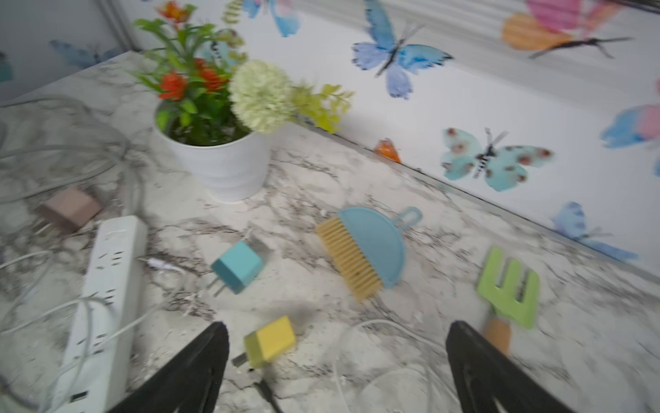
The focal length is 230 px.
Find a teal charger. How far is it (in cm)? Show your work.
Location: (237, 267)
Opposite edges: (225, 252), (252, 280)
Apparent span = √((252 - 225)² + (280 - 252)²) = 39 px
True span ≈ 4.5 cm
Depth = focal length × true span / apparent span = 230 × 4.5 / 39 = 26.5 cm
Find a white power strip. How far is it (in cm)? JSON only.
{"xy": [113, 278], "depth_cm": 25.1}
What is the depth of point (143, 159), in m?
0.37
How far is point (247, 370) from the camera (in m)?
0.24
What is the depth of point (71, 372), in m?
0.21
